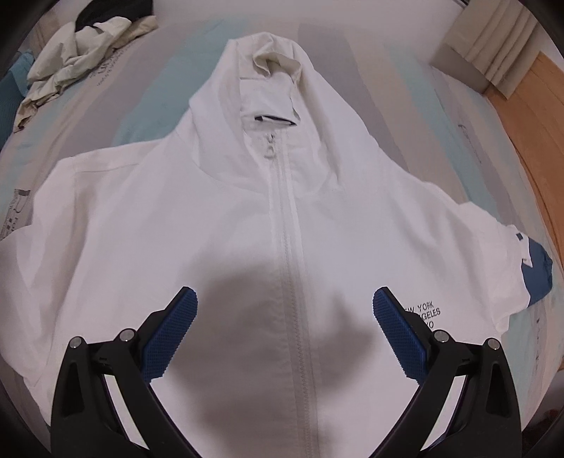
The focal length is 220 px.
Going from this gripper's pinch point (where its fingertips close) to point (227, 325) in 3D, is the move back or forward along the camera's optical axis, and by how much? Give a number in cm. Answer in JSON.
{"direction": "forward", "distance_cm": 2.5}

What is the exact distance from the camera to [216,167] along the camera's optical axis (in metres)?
0.21

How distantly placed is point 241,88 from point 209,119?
137 mm

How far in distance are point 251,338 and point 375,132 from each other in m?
0.33

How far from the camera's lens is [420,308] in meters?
0.18

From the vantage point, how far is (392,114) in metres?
0.35

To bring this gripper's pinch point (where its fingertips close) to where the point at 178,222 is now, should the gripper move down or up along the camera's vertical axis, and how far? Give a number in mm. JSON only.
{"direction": "up", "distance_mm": 44}

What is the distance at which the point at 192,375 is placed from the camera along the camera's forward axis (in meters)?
0.13

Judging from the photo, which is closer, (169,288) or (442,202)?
(169,288)

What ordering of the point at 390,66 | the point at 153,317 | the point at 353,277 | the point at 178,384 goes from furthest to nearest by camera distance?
1. the point at 390,66
2. the point at 353,277
3. the point at 178,384
4. the point at 153,317

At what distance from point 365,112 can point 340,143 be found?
147mm

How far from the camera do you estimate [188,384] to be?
0.13 metres

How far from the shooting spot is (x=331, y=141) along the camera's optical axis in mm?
249

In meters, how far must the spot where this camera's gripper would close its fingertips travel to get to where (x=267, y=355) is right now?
0.07

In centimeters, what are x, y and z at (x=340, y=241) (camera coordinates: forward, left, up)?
(19.8, -4.8, -0.9)

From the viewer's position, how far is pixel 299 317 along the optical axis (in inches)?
6.45

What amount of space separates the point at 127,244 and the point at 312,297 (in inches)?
6.70

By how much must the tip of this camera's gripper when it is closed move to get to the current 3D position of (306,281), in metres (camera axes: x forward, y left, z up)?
(0.048, -0.014, -0.005)

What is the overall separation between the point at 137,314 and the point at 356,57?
663 mm

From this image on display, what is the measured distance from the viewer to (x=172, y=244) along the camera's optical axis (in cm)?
16.9

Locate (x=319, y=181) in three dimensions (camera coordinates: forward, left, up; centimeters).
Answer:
(22.5, -3.3, 5.2)

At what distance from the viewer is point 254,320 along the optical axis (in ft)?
0.53

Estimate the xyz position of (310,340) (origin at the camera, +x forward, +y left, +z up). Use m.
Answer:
(0.158, -0.017, -0.087)

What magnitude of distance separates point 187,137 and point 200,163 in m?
0.04

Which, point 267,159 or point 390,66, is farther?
point 390,66

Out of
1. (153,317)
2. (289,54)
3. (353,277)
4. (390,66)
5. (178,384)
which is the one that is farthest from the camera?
(390,66)

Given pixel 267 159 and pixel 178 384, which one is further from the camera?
pixel 267 159
